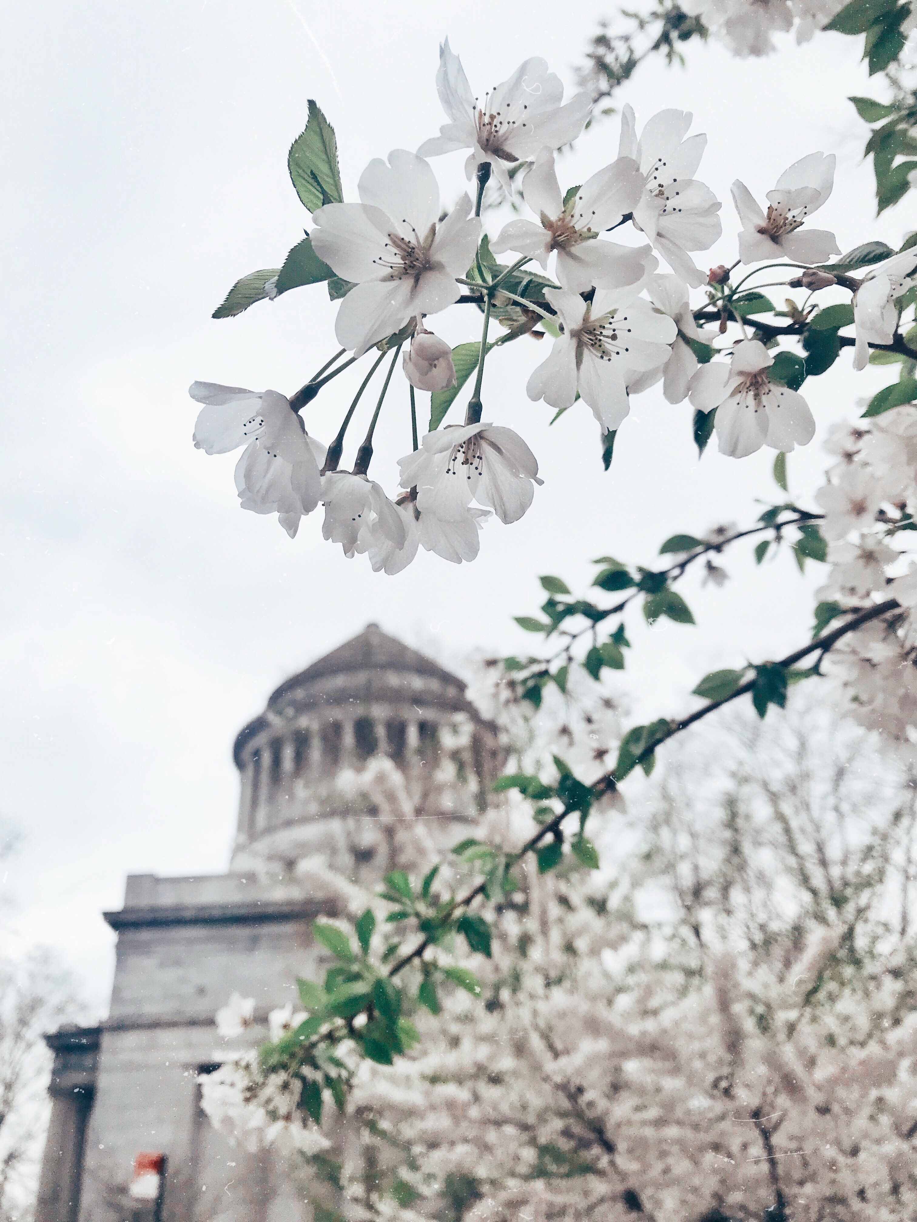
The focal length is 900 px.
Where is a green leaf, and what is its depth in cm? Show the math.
Pixel: (316, 163)
Edges: (311, 98), (318, 207)
Span in pixels = sqrt((318 - 311)^2 + (207 - 98)^2) = 109 px
True span ≈ 2.2 cm
Depth = focal length * true span / span in pixels = 900 * 2.2 / 109 = 18.2 cm
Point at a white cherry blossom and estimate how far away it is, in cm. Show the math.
Pixel: (394, 249)
Edges: (360, 355), (423, 159)
Span in pixels = sqrt((423 - 360)^2 + (355 - 159)^2) = 206 px
True span ≈ 3.8 cm
Depth = focal length * true span / span in pixels = 900 * 3.8 / 206 = 16.6 cm
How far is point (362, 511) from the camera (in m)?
0.198
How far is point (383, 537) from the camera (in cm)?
20.4
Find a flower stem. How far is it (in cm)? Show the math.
Pixel: (478, 380)
Edges: (472, 423), (489, 293)
Span in pixels = sqrt((489 - 472)^2 + (423 - 293)^2) = 131 px
True span ≈ 2.9 cm
Depth = focal length * true span / span in pixels = 900 * 2.9 / 131 = 19.9 cm
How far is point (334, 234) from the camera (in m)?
0.162
